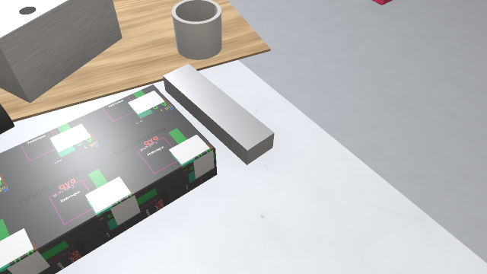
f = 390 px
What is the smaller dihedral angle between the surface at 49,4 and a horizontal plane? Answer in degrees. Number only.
1
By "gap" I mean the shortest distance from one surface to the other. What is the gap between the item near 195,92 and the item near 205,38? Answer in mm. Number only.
26
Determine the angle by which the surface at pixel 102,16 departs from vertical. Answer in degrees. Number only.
0
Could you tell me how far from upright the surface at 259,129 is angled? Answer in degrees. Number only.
90
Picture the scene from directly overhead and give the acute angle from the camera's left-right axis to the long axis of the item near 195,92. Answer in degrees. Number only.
49
